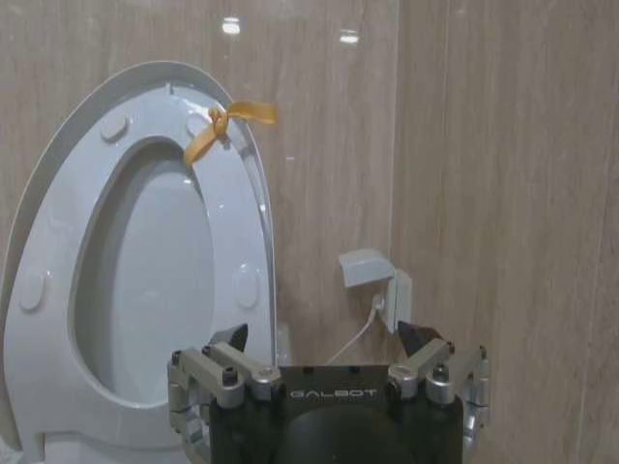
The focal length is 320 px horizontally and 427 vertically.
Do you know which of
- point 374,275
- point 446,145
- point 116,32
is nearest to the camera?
point 446,145

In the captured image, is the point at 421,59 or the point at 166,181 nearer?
the point at 166,181

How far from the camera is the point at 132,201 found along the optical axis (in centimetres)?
50.3

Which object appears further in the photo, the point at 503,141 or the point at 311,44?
the point at 311,44

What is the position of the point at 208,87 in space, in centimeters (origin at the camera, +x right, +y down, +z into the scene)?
(-17.6, -18.6, 52.1)

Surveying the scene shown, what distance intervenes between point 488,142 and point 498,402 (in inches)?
10.42

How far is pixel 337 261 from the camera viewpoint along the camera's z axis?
2.506ft

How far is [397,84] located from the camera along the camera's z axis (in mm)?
768

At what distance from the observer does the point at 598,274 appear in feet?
0.908

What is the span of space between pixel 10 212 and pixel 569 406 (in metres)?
1.064

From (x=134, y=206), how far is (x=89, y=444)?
0.281 metres

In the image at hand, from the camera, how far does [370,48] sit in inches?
30.28

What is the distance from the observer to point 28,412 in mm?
437

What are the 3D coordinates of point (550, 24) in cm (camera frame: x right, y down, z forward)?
(25.7, -17.1, 33.4)

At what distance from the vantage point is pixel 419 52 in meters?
0.685

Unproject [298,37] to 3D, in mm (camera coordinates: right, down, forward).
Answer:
(-37, -364, 761)

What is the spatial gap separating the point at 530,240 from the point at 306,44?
1.976 feet

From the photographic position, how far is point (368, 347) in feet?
2.493

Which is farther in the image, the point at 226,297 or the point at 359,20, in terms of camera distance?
the point at 359,20

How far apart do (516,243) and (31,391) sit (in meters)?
0.662

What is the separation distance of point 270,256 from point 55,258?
1.004 feet

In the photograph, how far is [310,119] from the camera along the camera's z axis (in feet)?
2.505

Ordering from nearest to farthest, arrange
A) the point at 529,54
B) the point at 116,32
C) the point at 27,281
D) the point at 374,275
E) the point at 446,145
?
the point at 529,54 < the point at 27,281 < the point at 446,145 < the point at 374,275 < the point at 116,32
